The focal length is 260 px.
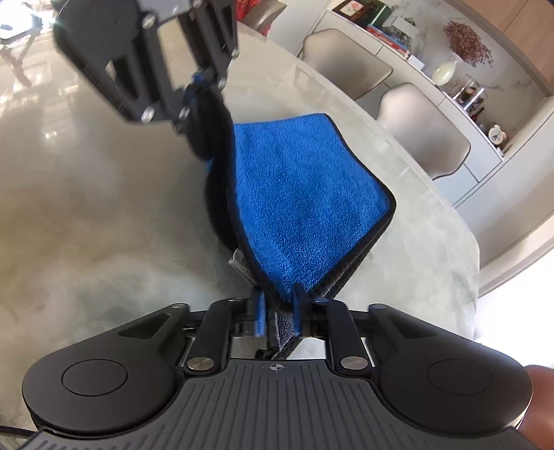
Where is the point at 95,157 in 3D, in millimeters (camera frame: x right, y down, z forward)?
(-150, -58, 167)

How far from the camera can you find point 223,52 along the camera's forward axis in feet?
0.460

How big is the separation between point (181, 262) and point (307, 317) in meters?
0.097

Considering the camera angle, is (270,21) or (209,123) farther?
(270,21)

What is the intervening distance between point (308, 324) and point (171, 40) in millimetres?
522

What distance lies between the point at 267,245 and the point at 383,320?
0.114m

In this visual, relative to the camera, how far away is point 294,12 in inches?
46.01

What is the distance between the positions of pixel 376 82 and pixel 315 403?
1.170 meters

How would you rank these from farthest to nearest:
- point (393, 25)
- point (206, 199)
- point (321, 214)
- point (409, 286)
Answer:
point (393, 25)
point (409, 286)
point (321, 214)
point (206, 199)

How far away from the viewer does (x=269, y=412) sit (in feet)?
0.129

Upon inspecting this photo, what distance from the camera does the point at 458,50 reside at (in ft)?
2.731

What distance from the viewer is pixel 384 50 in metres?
1.002

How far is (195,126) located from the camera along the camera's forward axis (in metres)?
0.146

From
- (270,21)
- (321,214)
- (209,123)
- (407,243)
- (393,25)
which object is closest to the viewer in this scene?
(209,123)

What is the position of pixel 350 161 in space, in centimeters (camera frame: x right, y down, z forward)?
(9.3, -8.7, 31.6)

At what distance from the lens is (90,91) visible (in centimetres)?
20.3

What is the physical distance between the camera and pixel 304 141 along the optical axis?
294 millimetres

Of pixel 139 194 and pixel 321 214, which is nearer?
pixel 139 194

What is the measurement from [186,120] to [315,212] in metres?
0.138

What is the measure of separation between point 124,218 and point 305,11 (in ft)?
5.351

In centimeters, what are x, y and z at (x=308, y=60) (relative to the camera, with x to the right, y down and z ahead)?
(14.8, -83.0, 107.3)

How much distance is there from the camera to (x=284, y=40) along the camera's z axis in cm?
129.9
